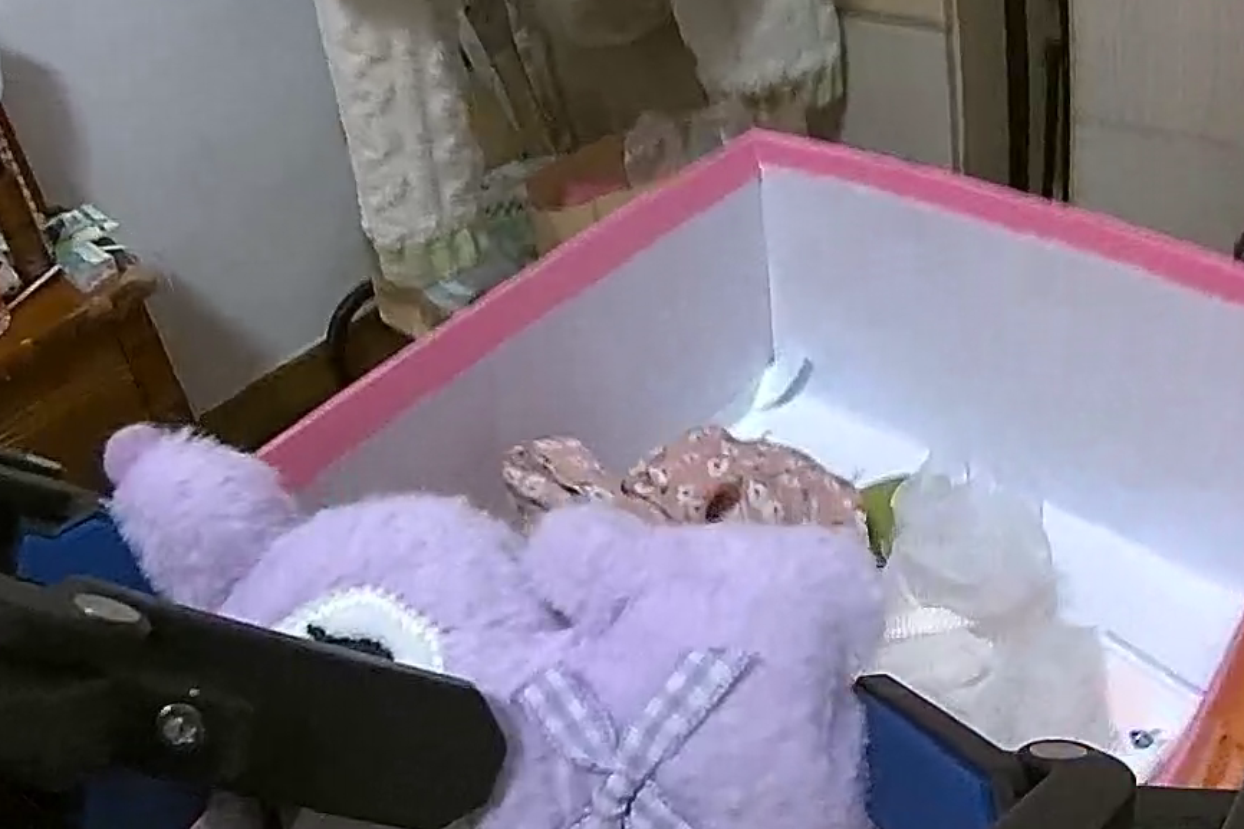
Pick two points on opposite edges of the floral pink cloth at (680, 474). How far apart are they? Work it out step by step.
Physical span ≈ 9.1 cm
Edges: (503, 466), (846, 482)
Apparent span = sqrt((846 - 503)^2 + (482 - 466)^2) = 343 px
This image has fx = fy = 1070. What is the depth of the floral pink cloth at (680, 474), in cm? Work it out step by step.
Depth = focal length * physical span / apparent span = 1070 * 9.1 / 343 = 28.4 cm
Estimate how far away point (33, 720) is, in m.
0.078
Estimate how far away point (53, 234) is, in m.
1.130
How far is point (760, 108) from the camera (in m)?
1.145
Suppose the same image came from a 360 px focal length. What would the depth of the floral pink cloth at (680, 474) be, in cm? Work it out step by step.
Depth = focal length * physical span / apparent span = 360 * 9.1 / 343 = 9.6 cm
